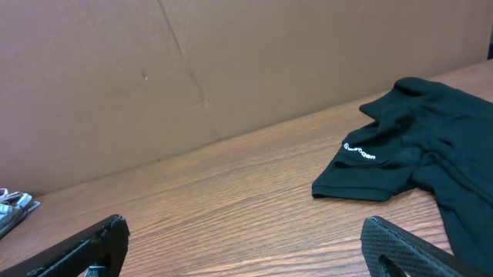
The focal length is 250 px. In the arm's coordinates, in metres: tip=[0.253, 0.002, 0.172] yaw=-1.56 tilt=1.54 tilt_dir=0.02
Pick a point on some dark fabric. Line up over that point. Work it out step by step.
Dark fabric: pixel (424, 148)
Spot straight below the gripper: below the image
Offset right in the image: about 0.202 m
Offset up in the image: about 0.230 m
Image right, in the arm's axes = (cos(yaw), sin(yaw)) = (cos(-1.56), sin(-1.56)) = (0.011, -1.000)
Image up, in the arm's axes = (-sin(yaw), cos(yaw)) = (1.000, 0.011)
Move = offset right * image right + offset up * image up = 0.202 * (0.011, -1.000) + 0.230 * (1.000, 0.011) = (0.232, -0.199) m
New position = tip + move = (0.253, 0.002) + (0.232, -0.199) = (0.485, -0.197) m
Distance to move = sqrt(0.232^2 + (-0.199)^2) = 0.306 m
Lined up to begin with (within 0.02 m)? 0.306 >= 0.02, so no
